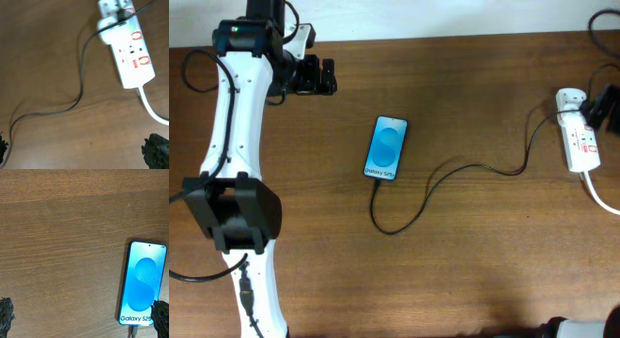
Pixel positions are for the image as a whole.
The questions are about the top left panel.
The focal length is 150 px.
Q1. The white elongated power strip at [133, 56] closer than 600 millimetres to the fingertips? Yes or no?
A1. Yes

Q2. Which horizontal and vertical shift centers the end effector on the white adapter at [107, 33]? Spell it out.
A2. Right sixty-three millimetres and up thirty-seven millimetres

